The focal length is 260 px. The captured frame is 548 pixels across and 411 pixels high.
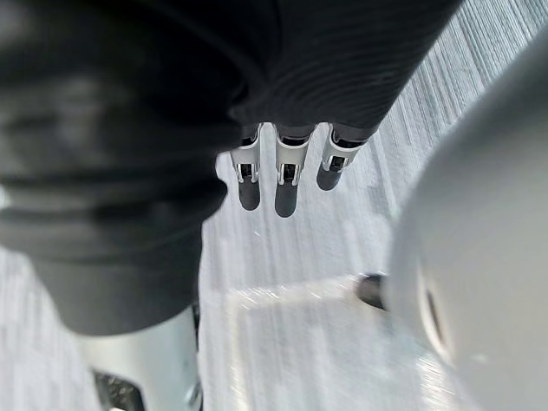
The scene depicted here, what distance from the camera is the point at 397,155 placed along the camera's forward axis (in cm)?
54.8

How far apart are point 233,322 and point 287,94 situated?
610 millimetres

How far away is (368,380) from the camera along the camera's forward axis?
477 mm

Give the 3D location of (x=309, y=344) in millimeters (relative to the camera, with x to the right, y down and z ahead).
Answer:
(73, 284, 524)

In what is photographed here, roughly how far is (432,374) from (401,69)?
21.92 inches

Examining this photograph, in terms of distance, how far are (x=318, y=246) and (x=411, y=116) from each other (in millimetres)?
332

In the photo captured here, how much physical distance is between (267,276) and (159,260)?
551 millimetres

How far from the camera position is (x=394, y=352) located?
1.550ft

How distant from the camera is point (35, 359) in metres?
0.816

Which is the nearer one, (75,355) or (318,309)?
(318,309)

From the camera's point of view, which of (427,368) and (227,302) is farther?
(227,302)

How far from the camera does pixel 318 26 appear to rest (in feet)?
0.161

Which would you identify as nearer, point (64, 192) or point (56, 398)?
point (64, 192)

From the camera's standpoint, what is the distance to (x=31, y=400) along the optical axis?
0.792 metres

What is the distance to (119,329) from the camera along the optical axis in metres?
0.050

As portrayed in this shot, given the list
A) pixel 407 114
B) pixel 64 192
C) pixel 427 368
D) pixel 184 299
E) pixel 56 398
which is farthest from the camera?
pixel 56 398

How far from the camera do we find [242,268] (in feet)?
2.003

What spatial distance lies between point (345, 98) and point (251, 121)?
0.087 feet

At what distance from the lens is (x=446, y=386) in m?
0.436

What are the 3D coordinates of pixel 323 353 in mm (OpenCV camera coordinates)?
(99, 295, 513)

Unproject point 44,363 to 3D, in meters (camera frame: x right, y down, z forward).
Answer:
(-0.744, 0.514, 0.796)

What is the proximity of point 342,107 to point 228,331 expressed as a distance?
619 mm

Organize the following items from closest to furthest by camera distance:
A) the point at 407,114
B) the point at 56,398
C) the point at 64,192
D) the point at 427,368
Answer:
the point at 64,192 < the point at 427,368 < the point at 407,114 < the point at 56,398
